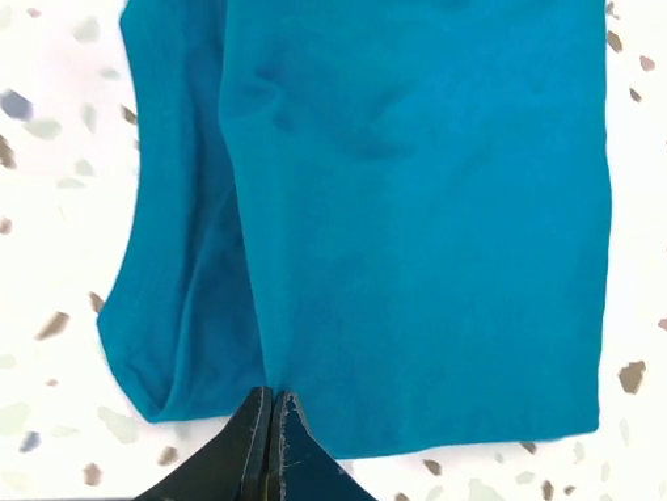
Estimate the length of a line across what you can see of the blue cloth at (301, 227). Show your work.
True size ≈ 24.3 cm
Endpoints: (133, 227), (608, 227)
Apparent size = 608 - 133 = 475 px
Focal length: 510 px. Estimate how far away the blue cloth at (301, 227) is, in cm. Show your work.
Distance from the camera = focal length × true size / apparent size = 510 × 24.3 / 475 = 26.1 cm
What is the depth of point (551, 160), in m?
0.258
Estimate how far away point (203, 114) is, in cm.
23.8
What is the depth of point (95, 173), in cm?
24.3
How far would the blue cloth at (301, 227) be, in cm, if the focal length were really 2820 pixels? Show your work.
Distance from the camera = focal length × true size / apparent size = 2820 × 24.3 / 475 = 144.3 cm
